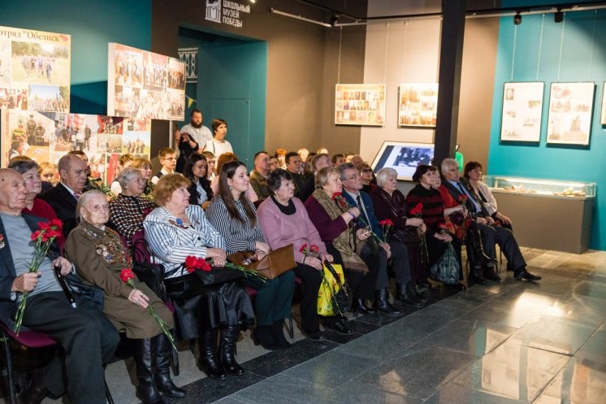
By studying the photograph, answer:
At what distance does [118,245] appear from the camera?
12.7 feet

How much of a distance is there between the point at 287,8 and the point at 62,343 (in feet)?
31.0

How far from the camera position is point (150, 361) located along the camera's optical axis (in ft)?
12.3

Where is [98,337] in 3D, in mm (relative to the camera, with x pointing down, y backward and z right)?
(728, -3384, -1096)

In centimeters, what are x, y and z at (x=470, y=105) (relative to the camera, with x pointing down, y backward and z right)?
(-173, -1134, 301)

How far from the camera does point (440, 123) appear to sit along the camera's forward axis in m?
8.70

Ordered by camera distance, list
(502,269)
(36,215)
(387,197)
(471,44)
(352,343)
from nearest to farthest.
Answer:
(36,215), (352,343), (387,197), (502,269), (471,44)

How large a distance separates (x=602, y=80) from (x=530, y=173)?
1861 mm

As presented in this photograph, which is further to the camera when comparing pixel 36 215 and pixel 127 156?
pixel 127 156

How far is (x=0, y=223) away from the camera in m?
3.57

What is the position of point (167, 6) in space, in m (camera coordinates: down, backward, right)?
(-2.78, -8.99, -1.93)

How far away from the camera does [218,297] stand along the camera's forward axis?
13.8 ft

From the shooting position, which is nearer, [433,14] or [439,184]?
[439,184]

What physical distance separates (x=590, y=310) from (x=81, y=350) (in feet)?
17.0

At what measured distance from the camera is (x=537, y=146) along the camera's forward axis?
10.8 m

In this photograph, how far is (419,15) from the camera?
11.6m

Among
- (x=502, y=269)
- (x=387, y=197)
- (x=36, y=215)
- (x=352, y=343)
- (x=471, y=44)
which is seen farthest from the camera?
(x=471, y=44)

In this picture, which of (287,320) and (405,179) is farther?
(405,179)

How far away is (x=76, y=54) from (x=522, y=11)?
699cm

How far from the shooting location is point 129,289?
3.70m

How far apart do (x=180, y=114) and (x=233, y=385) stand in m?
5.09

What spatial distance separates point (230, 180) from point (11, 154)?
104 inches

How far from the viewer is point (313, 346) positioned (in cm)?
493
